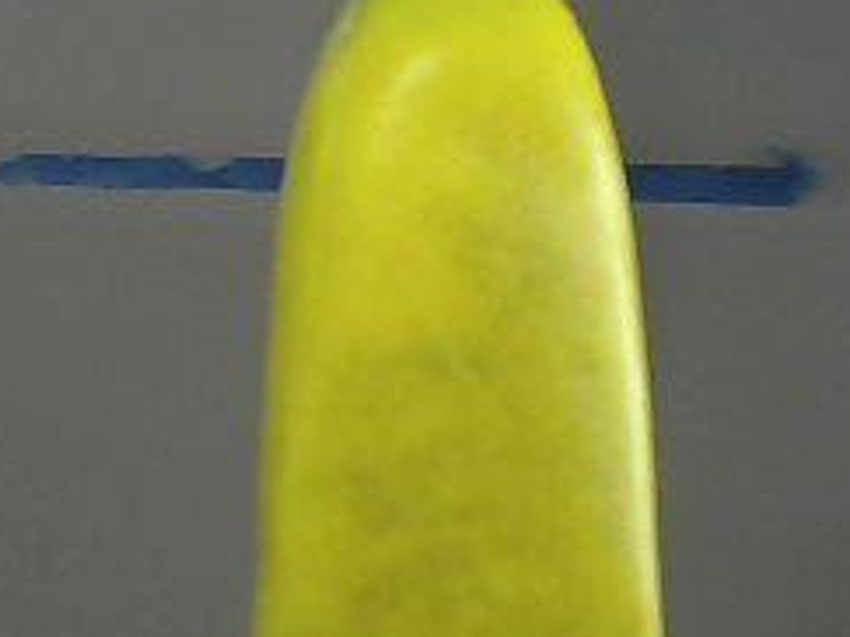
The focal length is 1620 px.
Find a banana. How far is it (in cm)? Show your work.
Position in the image: (459, 628)
Endpoints: (264, 435), (648, 435)
Apparent span = 648 - 264 = 384 px
Physical span: about 2.9 cm
Distance from the camera = focal length * physical span / apparent span = 1620 * 2.9 / 384 = 12.2 cm
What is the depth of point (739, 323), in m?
0.411
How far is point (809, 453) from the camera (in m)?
0.397
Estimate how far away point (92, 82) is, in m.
0.517
